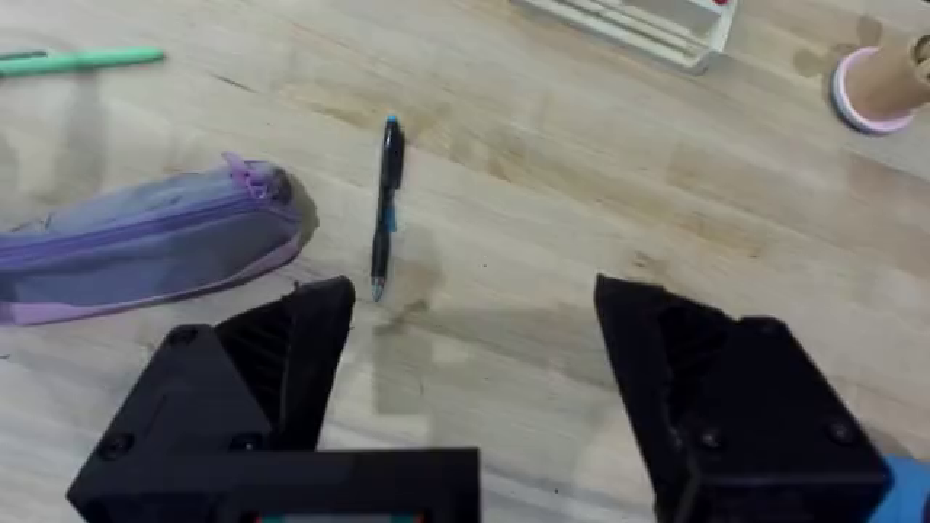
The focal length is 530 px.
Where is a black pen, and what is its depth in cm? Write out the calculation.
Pixel: (393, 154)
Edge pixels: (378, 300), (396, 121)
Size in the image = sqrt((396 - 378)**2 + (300 - 121)**2) = 180 px
Physical size ~ 14.4 cm
Depth = focal length * physical size / size in the image = 530 * 14.4 / 180 = 42.4 cm
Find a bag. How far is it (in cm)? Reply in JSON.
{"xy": [166, 240], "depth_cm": 31.3}
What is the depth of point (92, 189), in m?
0.398
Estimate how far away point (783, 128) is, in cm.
47.9
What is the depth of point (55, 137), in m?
0.399
